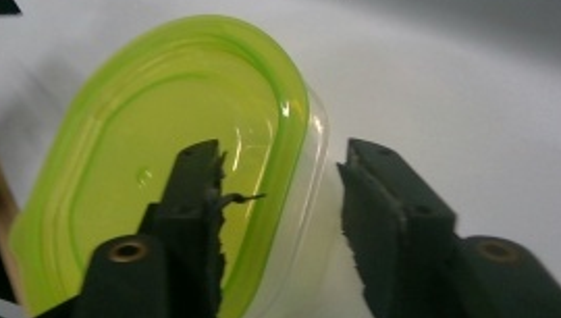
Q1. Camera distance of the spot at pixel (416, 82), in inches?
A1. I'd say 6 inches.

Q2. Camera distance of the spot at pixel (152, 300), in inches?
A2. I'd say 2 inches.

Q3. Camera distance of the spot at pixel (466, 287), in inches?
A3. I'd say 3 inches.

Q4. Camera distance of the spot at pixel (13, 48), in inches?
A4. I'd say 14 inches.

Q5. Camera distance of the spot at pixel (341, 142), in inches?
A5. I'd say 7 inches.

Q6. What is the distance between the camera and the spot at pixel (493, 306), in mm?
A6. About 60 millimetres from the camera.

